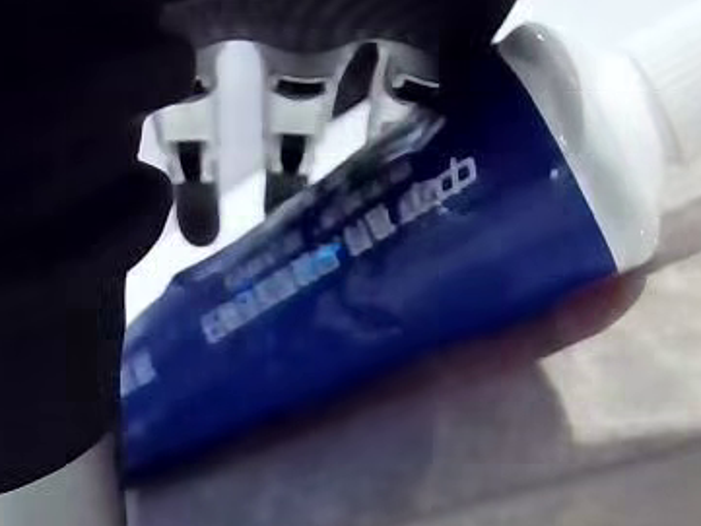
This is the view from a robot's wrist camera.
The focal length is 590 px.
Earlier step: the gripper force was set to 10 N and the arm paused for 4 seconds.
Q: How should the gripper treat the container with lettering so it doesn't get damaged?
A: Grip it gently, without squeezing hard
Q: Find the distance between the tube at (432,259) and the camera. Tell me briefly.
A: The camera depth at the tube at (432,259) is 105mm.
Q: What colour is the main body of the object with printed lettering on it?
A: Dark blue
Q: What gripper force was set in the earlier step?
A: 10 N
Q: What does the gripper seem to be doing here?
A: It seems to be picking up or holding a printed container.
Q: Which has the larger depth value, the point at (115,410) or the point at (226,367)? Use a full sentence.
A: Ranking the point at (115,410) and the point at (226,367) by depth, the farther comes out as the point at (226,367).
